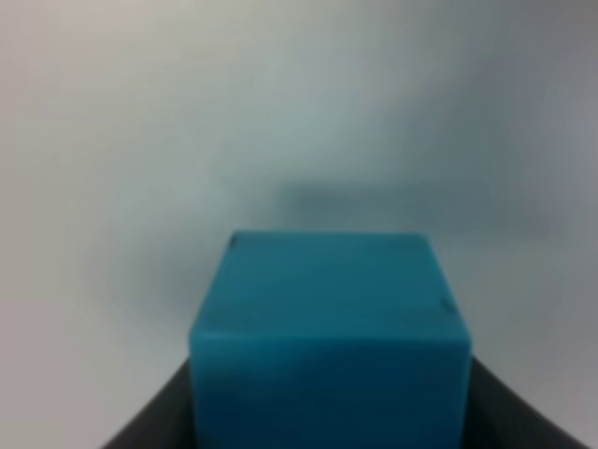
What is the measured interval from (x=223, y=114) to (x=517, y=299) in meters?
0.101

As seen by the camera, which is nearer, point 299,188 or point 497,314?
point 299,188

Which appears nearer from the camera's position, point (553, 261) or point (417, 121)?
point (417, 121)

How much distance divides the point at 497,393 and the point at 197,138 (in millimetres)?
89

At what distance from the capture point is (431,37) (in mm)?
134

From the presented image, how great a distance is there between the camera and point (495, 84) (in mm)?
140

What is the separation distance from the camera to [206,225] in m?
0.153

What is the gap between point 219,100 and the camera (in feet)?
0.453

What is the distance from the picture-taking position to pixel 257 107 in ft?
0.457

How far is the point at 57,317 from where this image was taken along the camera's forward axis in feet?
0.538

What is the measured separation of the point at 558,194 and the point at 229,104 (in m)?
0.091

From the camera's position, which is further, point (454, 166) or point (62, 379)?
point (62, 379)

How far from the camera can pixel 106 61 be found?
0.435 feet

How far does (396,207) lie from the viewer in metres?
0.154

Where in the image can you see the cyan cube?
(327, 319)

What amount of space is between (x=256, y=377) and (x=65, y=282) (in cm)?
9.3

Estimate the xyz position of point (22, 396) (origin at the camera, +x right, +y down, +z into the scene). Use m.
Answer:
(-0.085, 0.052, 0.177)

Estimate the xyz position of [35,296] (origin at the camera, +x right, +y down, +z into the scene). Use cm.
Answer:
(-7.4, 2.0, 16.0)
